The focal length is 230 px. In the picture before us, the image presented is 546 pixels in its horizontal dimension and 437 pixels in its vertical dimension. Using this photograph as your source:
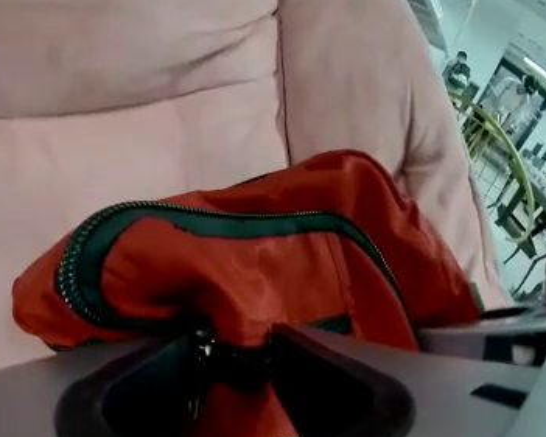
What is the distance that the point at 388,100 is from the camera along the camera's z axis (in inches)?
8.11

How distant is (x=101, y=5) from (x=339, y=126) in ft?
0.702

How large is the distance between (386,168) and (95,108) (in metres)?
0.256

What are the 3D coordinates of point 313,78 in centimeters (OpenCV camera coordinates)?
(4.3, -13.7, 21.1)

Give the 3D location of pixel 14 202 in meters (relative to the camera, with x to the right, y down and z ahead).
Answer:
(-0.163, -0.008, 0.095)

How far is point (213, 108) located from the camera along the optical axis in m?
0.182

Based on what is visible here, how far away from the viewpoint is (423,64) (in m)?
0.205

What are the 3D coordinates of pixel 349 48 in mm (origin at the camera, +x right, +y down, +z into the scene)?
(80, -164, 198)

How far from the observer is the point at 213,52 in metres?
0.151

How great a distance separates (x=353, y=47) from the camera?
197 mm

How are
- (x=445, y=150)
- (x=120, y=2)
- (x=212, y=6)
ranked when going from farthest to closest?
(x=445, y=150), (x=212, y=6), (x=120, y=2)

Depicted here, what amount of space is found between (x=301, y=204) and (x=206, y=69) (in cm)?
12.8

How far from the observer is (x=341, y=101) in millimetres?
212

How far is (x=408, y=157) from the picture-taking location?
0.727 ft

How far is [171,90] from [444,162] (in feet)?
0.857

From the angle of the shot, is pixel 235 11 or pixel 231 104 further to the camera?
pixel 231 104

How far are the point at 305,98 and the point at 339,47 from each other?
0.206 ft

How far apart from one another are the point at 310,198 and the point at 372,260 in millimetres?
55

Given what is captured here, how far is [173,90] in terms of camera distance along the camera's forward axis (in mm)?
154

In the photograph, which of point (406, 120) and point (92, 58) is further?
point (406, 120)

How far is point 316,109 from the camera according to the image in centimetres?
21.9

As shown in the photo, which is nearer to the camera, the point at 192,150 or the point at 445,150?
the point at 192,150

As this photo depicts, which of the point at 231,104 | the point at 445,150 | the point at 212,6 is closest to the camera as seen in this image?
the point at 212,6
